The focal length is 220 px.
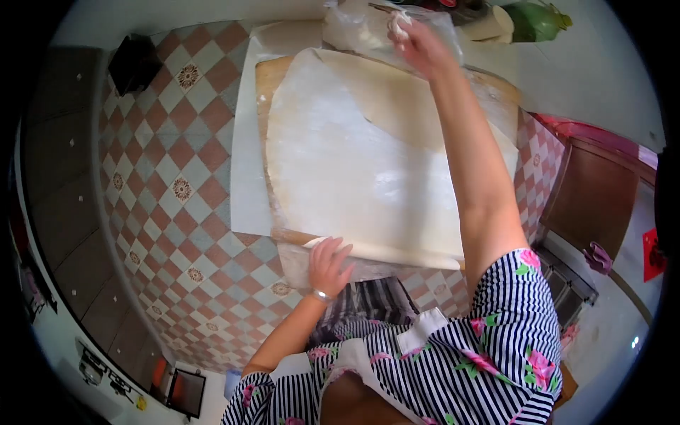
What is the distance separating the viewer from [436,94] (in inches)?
11.40

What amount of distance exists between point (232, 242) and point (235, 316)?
2.297ft

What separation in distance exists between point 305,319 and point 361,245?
0.238 meters

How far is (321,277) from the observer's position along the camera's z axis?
45.4 centimetres

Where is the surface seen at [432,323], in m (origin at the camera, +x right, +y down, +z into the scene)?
(0.115, 0.154, 0.225)

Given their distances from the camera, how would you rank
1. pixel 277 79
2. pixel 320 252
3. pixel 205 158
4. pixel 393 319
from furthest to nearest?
1. pixel 205 158
2. pixel 393 319
3. pixel 320 252
4. pixel 277 79

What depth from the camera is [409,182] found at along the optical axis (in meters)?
0.510

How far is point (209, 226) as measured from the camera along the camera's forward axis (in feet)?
3.423

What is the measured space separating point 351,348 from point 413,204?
1.230 feet

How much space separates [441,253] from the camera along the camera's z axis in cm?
57.6

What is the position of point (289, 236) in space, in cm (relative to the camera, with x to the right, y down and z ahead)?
(-11.9, 8.1, 49.1)

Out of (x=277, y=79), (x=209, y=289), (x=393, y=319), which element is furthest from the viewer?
(x=209, y=289)

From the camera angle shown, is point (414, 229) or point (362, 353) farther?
point (414, 229)

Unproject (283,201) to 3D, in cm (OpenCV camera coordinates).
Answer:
(-13.1, 0.2, 48.6)

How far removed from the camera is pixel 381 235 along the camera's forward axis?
551 millimetres

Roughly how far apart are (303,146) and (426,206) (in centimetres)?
33.9

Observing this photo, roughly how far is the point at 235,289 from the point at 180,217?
59.5 cm

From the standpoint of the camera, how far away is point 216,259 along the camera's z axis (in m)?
1.145

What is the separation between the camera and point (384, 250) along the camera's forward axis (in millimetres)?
568

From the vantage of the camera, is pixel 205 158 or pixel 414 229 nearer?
pixel 414 229

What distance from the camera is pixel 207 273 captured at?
45.87 inches

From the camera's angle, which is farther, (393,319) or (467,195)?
(393,319)

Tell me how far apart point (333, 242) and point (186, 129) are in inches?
38.38
